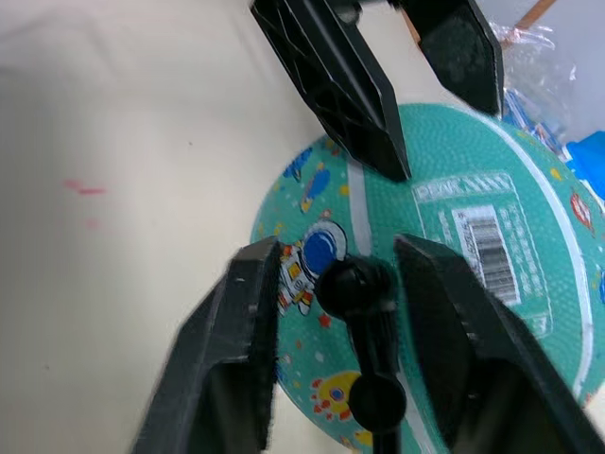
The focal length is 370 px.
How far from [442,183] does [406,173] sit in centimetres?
1.2

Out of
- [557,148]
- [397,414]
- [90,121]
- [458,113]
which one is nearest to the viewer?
[397,414]

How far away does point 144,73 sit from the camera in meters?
0.288

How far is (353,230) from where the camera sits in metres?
0.123

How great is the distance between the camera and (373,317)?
9.5cm

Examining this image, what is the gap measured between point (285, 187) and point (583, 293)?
10.7cm

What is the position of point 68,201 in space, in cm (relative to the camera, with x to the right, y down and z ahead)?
(-13.9, -1.3, 21.6)

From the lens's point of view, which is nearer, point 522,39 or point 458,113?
point 458,113

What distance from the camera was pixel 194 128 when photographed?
282mm

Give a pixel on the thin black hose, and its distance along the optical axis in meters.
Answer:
[378,377], 0.091 meters

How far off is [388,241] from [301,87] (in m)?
0.067

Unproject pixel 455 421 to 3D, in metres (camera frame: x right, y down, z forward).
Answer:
(0.028, 0.036, 0.067)

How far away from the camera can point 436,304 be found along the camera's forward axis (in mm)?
73

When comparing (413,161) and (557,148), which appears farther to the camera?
(557,148)

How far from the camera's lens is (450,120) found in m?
0.138

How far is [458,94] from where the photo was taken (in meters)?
0.186

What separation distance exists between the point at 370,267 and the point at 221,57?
303mm

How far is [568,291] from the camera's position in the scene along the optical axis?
10.3 centimetres
